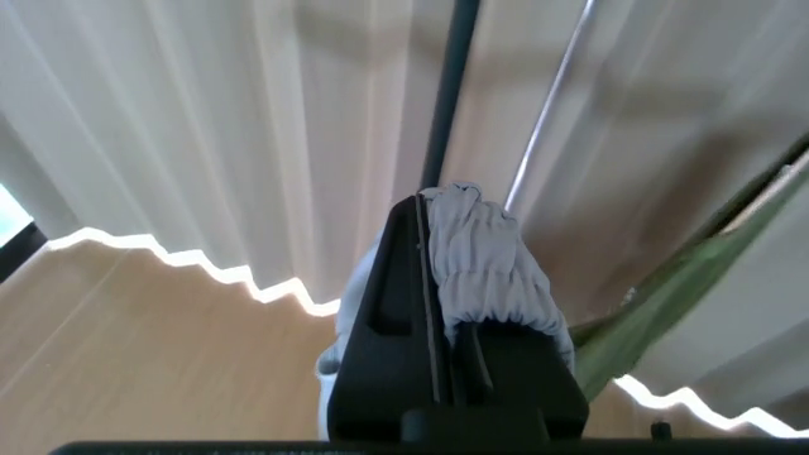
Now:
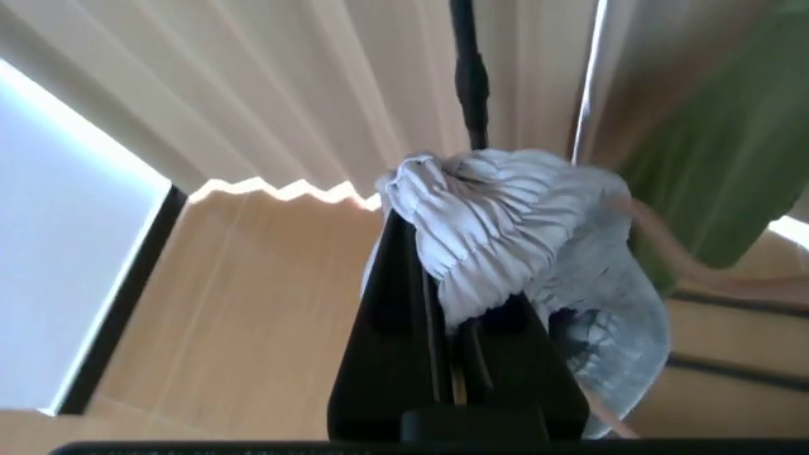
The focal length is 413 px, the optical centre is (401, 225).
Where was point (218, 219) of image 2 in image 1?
[79, 273]
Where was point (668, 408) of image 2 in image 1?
out of view
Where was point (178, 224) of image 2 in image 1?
[23, 270]
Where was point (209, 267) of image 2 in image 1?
[47, 328]
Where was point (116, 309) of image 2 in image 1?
out of view
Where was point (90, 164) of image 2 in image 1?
out of view
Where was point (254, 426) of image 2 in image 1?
out of view
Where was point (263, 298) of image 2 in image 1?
[110, 378]
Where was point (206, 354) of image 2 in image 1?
out of view
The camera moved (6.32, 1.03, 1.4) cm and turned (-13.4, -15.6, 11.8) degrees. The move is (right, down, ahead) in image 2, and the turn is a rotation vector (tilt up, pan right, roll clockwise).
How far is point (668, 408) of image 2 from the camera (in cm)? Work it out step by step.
In image 1: out of view, so can't triangulate
Estimated depth ~ 88.2 cm
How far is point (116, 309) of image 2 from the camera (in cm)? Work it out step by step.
In image 1: out of view, so can't triangulate
Estimated depth ~ 139.6 cm
